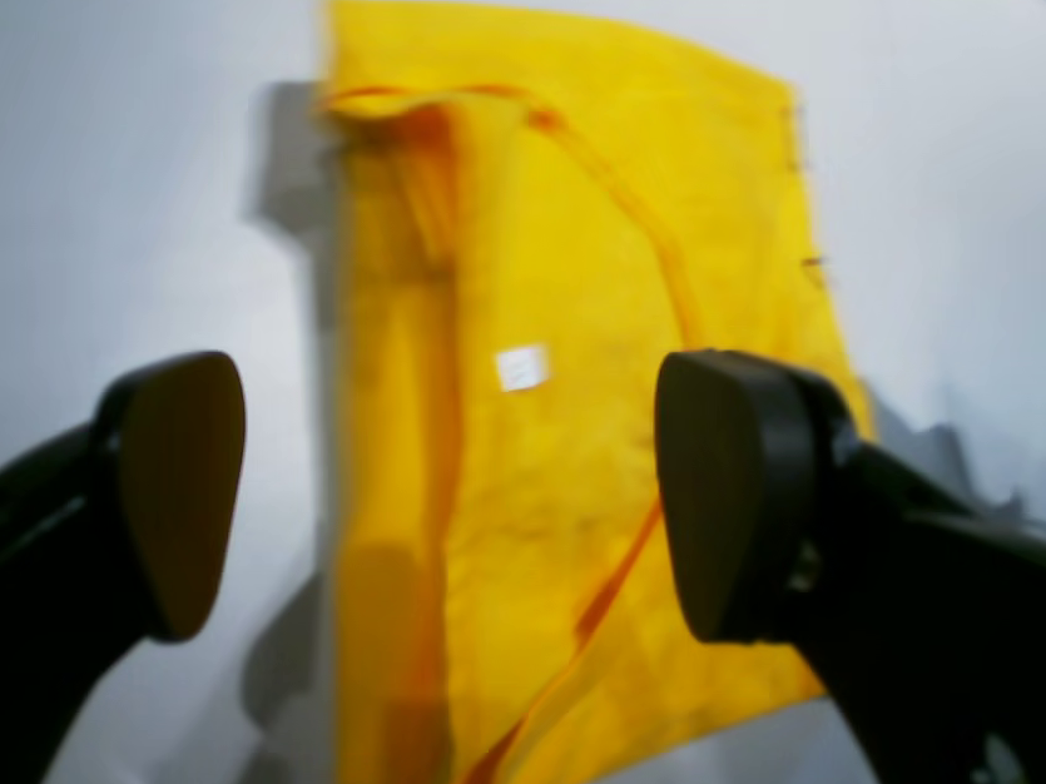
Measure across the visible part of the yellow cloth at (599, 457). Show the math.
Actual size ≈ 25.5 cm
Opposite edges: (590, 19), (606, 773)
Apparent size = sqrt((606 - 590)^2 + (773 - 19)^2) = 754 px
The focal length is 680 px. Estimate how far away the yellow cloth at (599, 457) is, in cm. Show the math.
Distance = focal length * actual size / apparent size = 680 * 25.5 / 754 = 23.0 cm
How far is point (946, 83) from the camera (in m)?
0.327
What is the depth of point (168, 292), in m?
0.188
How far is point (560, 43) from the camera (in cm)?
23.8
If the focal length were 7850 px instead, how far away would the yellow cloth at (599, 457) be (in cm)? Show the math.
Distance = focal length * actual size / apparent size = 7850 * 25.5 / 754 = 265.5 cm
